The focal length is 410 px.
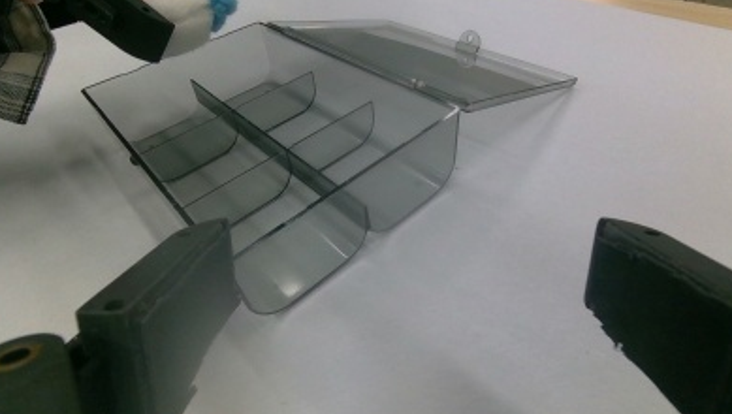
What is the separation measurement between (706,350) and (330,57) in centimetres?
22.4

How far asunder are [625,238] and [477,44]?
0.276m

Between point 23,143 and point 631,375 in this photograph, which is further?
point 23,143

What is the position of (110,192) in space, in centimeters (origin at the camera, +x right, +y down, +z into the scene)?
(-15.0, -0.8, 24.0)

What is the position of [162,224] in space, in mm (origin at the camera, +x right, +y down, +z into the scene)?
(-107, 9, 216)

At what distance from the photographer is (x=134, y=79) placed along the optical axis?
0.250 m

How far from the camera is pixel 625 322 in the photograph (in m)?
0.082

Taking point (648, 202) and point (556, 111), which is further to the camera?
point (556, 111)

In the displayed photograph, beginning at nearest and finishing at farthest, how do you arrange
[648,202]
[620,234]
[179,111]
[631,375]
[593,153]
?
[620,234] → [631,375] → [648,202] → [593,153] → [179,111]

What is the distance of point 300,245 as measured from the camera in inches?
6.07

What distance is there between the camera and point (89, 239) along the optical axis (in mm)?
215

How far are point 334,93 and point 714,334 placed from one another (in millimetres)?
233

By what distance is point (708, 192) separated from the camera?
18.9 cm

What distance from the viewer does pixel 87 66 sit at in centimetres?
37.2

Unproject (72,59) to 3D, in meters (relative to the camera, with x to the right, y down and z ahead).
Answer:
(-0.277, -0.139, 0.388)

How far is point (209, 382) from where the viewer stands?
153 mm

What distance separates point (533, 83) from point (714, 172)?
116 mm

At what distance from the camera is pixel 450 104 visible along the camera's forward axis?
18.7 centimetres

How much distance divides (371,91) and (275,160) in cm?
6.7

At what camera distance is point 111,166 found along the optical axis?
10.20 inches

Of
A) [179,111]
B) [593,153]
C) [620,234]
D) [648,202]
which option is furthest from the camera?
[179,111]

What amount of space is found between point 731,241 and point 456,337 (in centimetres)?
12.7

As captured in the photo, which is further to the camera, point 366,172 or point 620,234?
point 366,172
